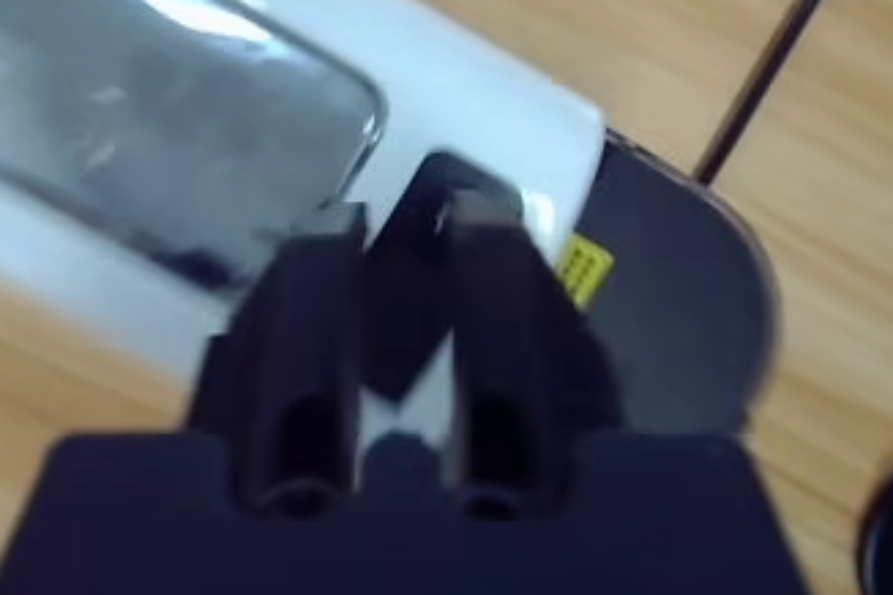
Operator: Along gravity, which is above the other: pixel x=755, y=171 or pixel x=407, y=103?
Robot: pixel x=407, y=103
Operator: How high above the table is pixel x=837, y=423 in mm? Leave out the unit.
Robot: 0
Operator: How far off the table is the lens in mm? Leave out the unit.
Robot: 363
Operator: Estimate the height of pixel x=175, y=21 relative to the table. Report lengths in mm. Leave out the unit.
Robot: 216
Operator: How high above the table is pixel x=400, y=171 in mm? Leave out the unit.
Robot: 217
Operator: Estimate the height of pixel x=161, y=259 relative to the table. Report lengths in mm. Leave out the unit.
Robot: 214
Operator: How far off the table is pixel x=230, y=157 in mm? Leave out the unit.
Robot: 218
